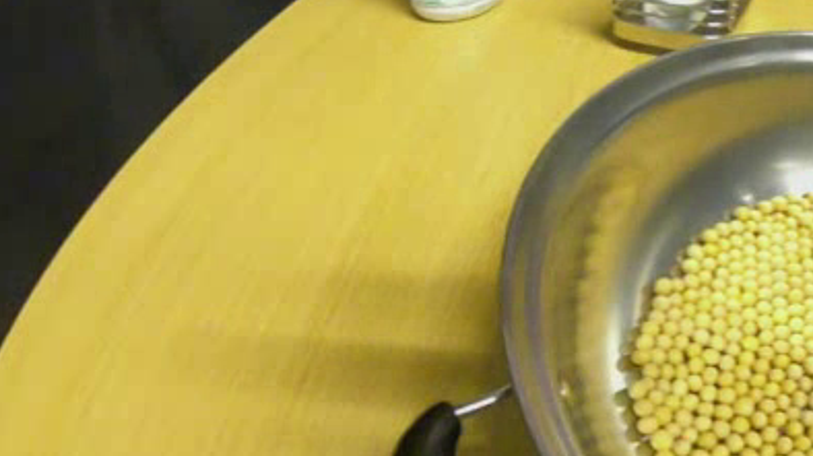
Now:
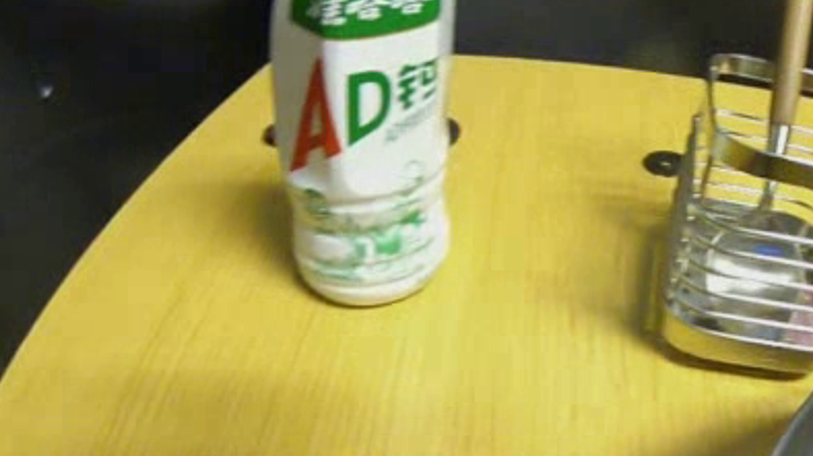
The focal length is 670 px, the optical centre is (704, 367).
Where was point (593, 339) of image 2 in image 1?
[577, 39]
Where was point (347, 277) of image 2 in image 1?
[434, 3]
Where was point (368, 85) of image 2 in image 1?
out of view
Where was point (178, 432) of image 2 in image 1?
[321, 75]
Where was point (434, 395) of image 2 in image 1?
[467, 57]
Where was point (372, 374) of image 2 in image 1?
[438, 50]
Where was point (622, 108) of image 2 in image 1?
out of view
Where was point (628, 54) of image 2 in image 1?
out of view
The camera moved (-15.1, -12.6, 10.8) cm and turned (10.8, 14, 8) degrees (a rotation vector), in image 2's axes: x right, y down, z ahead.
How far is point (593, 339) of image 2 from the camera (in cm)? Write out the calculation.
Same point in image 1: (577, 39)
Lens distortion: too large to triangulate
Depth by eye ≈ 24.6 cm
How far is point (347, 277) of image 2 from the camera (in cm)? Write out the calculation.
Same point in image 1: (434, 3)
Lens distortion: too large to triangulate
Depth by eye ≈ 20.9 cm
